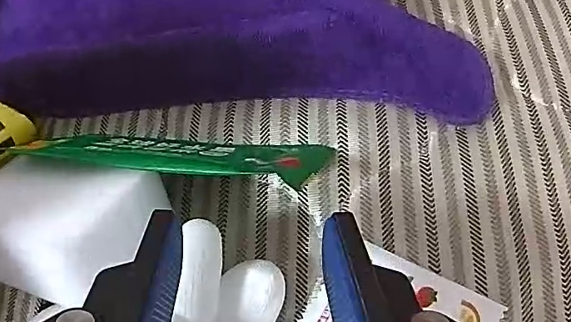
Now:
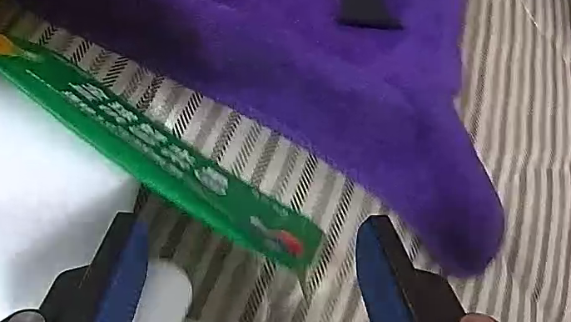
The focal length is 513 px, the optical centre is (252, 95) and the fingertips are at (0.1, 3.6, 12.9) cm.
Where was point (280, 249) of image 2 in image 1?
[276, 168]
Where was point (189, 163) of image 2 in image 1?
[197, 150]
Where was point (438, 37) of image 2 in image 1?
out of view
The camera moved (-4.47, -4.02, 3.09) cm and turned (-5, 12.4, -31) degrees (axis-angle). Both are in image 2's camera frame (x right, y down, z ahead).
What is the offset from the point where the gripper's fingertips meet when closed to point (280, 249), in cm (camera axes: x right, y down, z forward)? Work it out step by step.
In image 1: (276, 168)
Lens distortion: small
Without the rotation = (276, 168) rotated by (5, -12.4, 31) degrees = (140, 98)
Shift in y = 98 - 249 = -151 px
Pixels from centre = 98 - 95 = 3 px
Depth = (focal length * move down - pixels from centre * move ahead) / shift = (513 * (-4.02) - 3 * 3.09) / (-151) = (-2062.26 - 9.27) / (-151) = -2071.53 / (-151) = 13.7 cm
Right of the camera = (x - centre x) * depth / focal length = (280 - 252) * 13.7 / 513 = 0.7 cm
Down from the camera = (y - centre y) * depth / focal length = (249 - 95) * 13.7 / 513 = 4.1 cm
From the fingertips = (right, down, depth) - fingertips = (0.7, 4.1, 13.7) - (0.1, 3.6, 12.9) = (0.6, 0.5, 0.8) cm
Would closing now pinch that exact spot? maybe
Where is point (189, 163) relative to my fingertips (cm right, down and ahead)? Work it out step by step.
In image 1: (197, 150)
Lens distortion: small
Without the rotation = (197, 150) rotated by (5, -12.4, 31) degrees = (76, 40)
Shift in y = 40 - 163 = -123 px
Pixels from centre = 40 - 95 = -55 px
Depth = (focal length * move down - pixels from centre * move ahead) / shift = (513 * (-4.02) - (-55) * 3.09) / (-123) = (-2062.26 - (-169.95)) / (-123) = -1892.31 / (-123) = 15.4 cm
Right of the camera = (x - centre x) * depth / focal length = (189 - 252) * 15.4 / 513 = -1.9 cm
Down from the camera = (y - centre y) * depth / focal length = (163 - 95) * 15.4 / 513 = 2.0 cm
From the fingertips = (right, down, depth) - fingertips = (-1.9, 2.0, 15.4) - (0.1, 3.6, 12.9) = (-2.0, -1.6, 2.5) cm
Would closing now pinch that exact spot? no
